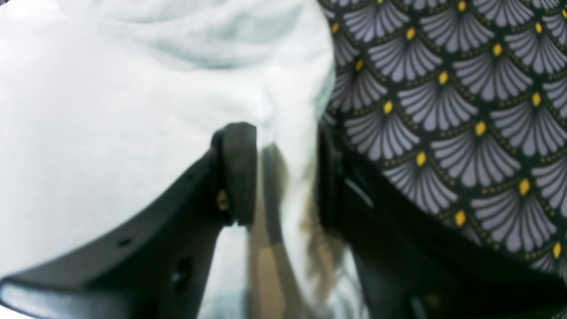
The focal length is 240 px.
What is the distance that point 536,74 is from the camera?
0.102 metres

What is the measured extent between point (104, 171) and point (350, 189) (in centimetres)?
12.9

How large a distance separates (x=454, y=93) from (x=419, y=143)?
1.09 inches

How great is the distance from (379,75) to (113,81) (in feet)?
0.479

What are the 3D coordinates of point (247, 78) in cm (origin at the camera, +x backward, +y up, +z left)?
(-12.3, 4.1, 1.9)

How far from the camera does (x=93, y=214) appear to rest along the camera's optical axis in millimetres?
127

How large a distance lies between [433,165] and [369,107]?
3.7 cm

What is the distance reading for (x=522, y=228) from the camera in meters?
0.091

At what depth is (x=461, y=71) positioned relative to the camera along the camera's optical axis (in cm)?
10.9

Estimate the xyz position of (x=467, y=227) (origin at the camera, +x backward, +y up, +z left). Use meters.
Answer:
(-0.095, -0.027, -0.072)

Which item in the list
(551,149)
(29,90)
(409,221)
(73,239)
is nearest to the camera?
(409,221)

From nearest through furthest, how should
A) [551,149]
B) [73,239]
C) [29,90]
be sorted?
[551,149]
[73,239]
[29,90]

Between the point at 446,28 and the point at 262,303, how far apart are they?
0.489ft

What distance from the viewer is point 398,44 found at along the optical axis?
0.386 feet

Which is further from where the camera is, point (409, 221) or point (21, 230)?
point (21, 230)

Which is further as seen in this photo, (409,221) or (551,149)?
(551,149)

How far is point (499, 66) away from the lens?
0.346 feet

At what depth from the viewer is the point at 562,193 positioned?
0.091m

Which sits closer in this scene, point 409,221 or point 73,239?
point 409,221

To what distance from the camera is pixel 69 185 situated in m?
0.132

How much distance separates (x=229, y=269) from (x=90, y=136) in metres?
0.109

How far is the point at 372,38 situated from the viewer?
0.398ft

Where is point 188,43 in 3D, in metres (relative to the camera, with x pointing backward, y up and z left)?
(-0.129, 0.062, 0.051)
